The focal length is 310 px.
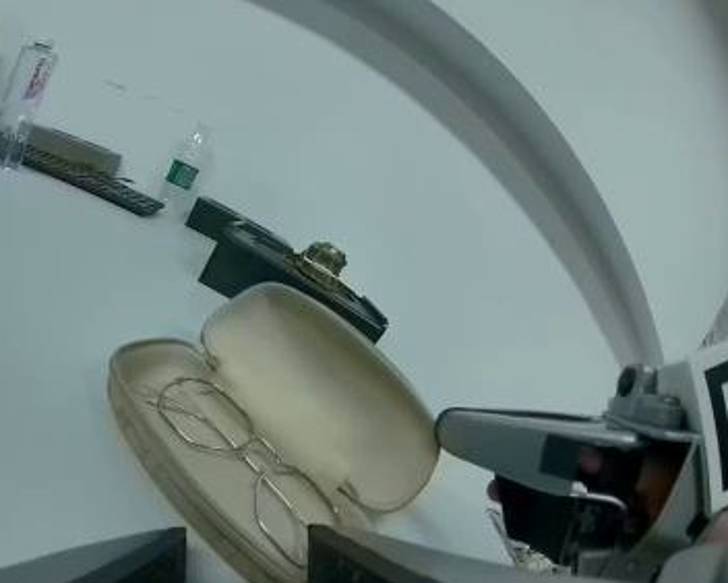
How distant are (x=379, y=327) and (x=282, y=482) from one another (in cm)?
30.2

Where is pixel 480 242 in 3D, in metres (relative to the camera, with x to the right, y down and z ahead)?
(0.346, -0.149, 0.992)

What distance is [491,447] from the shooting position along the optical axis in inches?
5.45

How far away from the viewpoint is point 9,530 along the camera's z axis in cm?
3.5

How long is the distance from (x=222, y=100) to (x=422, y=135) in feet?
1.67

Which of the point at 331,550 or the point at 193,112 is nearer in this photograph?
the point at 331,550

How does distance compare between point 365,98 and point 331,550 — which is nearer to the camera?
point 331,550

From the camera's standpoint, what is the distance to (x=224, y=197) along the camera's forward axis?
2.503 feet

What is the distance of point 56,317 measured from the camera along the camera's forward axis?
137mm

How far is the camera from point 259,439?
0.512ft

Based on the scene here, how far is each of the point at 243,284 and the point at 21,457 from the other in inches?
12.45

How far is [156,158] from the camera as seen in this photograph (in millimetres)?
683

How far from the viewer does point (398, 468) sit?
16.9 cm

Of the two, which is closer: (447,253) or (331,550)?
(331,550)

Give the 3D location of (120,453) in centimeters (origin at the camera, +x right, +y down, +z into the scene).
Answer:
(-10.4, 6.9, 9.5)

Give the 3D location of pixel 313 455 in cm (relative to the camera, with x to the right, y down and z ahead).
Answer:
(-2.5, 9.3, 16.1)

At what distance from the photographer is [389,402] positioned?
0.609ft

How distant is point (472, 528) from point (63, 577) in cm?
33.4

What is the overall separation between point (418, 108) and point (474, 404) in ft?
3.22

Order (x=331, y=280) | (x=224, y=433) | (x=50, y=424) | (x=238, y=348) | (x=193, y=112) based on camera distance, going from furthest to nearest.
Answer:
(x=193, y=112), (x=331, y=280), (x=238, y=348), (x=224, y=433), (x=50, y=424)

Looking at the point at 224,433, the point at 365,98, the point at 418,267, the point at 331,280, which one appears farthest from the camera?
the point at 418,267

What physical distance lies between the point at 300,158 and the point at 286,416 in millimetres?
755

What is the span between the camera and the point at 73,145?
1.670ft
